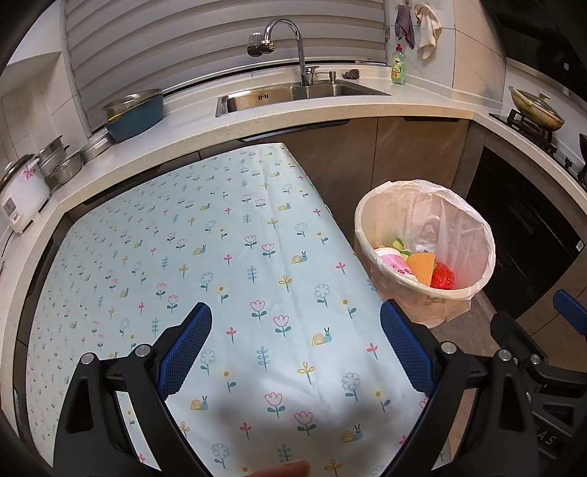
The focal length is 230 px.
Q: please estimate depth for the bin @ (x=425, y=241)
Roughly is fine.
A: 43 cm
Q: Please determine whether point (x=400, y=100) is closer to the camera than the floral tablecloth @ (x=206, y=257).
A: no
Q: What distance separates the bin @ (x=425, y=241) from the floral tablecloth @ (x=206, y=257)? Roughly is fine.
A: 43 cm
Q: So how much further back is point (x=287, y=146) than point (x=203, y=142), then? Roughly is fine.
A: 9 cm
Q: At what distance from the camera does point (x=434, y=215) appear? Roughly is fine.
A: 39 cm
Q: Can you tell me which is farther away, point (x=262, y=49) or point (x=166, y=120)?
A: point (x=166, y=120)
Q: i need the depth for point (x=145, y=325)
Roughly is fine.
A: 21 cm
